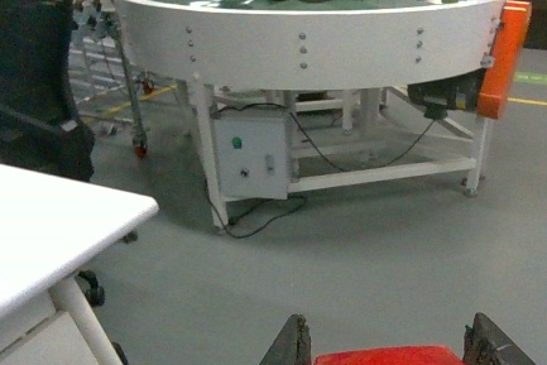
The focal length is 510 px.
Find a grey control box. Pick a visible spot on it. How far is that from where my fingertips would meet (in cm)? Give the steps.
Where the fingertips would meet: pixel (385, 343), depth ~ 10.1 cm
Grey control box: pixel (253, 137), depth ~ 181.7 cm
Ahead = object depth - fingertip depth = 181.7 - 10.1 = 171.6 cm
Right of the fingertips ~ -31.9 cm
Down from the fingertips ~ -35.1 cm
Distance = sqrt(ahead**2 + right**2 + down**2) = sqrt(171.6**2 + (-31.9)**2 + (-35.1)**2) = 178.0 cm
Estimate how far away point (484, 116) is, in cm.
198.6
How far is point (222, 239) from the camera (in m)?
2.014
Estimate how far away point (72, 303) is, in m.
0.761
